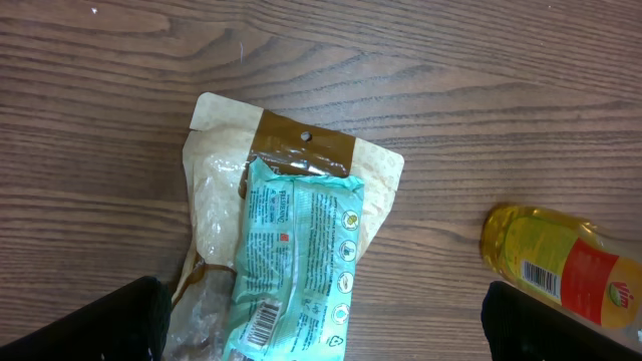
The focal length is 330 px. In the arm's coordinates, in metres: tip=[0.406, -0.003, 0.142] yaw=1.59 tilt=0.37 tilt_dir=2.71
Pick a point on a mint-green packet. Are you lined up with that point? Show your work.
Mint-green packet: at (302, 214)
Spot straight below the gripper: (290, 215)
Offset right in the picture ≈ 0.007 m
Offset up in the picture ≈ 0.001 m
Picture right, in the arm's axes = (cos(yaw), sin(yaw)) = (cos(1.59), sin(1.59)) = (-0.019, 1.000)
Picture up, in the arm's axes = (-sin(yaw), cos(yaw)) = (-1.000, -0.019)
Move = offset right × picture right + offset up × picture up = 0.007 × (-0.019, 1.000) + 0.001 × (-1.000, -0.019) = (-0.001, 0.007) m
Goal = tip + move = (0.406, -0.003) + (-0.001, 0.007) = (0.405, 0.004) m
Distance to move = √((-0.001)² + 0.007²) = 0.007 m
Lined up (within 0.02 m)? 0.007 < 0.02, so yes
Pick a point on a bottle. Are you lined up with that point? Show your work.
Bottle: at (547, 249)
Spot straight below the gripper: (290, 215)
Offset right in the picture ≈ 0.169 m
Offset up in the picture ≈ -0.024 m
Picture right, in the arm's axes = (cos(yaw), sin(yaw)) = (cos(1.59), sin(1.59)) = (-0.019, 1.000)
Picture up, in the arm's axes = (-sin(yaw), cos(yaw)) = (-1.000, -0.019)
Move = offset right × picture right + offset up × picture up = 0.169 × (-0.019, 1.000) + (-0.024) × (-1.000, -0.019) = (0.021, 0.169) m
Goal = tip + move = (0.406, -0.003) + (0.021, 0.169) = (0.427, 0.166) m
Distance to move = √(0.021² + 0.169²) = 0.170 m
Lined up (within 0.02 m)? 0.170 ≥ 0.02, so no
